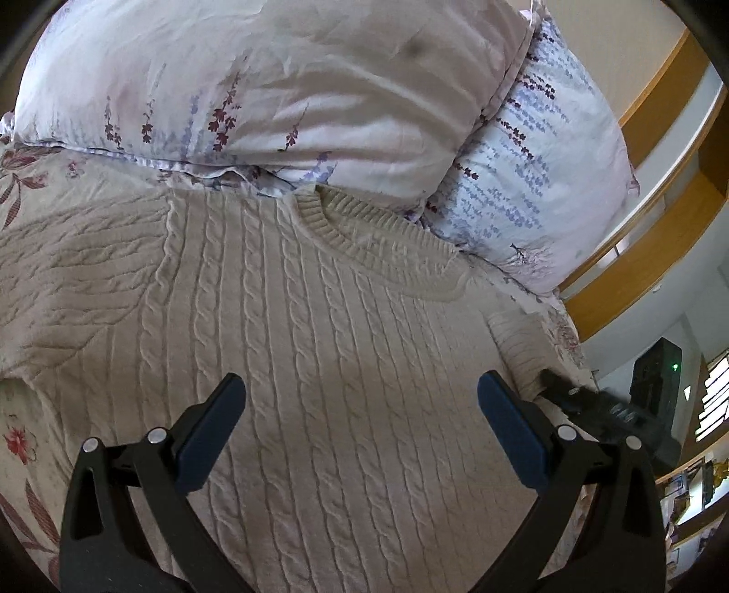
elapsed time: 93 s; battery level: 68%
Are the camera and the surface at (351, 198) separated by more than 500 millimeters? nope
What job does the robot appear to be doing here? Handling or folding a sweater
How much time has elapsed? 93 s
Please identify which of the surface at (223, 145) and the surface at (475, 423) is nearest the camera. the surface at (223, 145)
Distance from the spot near (520, 347) to the surface at (338, 491)? Use mm. 221 millimeters
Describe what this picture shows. A beige cable-knit sweater is laid out on a bed with floral bedding and pillows, with two black grippers with blue pads reaching in from the bottom and right.
Which of the surface at (236, 157) and the spot near (520, 347) is the camera farther from? the spot near (520, 347)
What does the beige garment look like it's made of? Knitted yarn
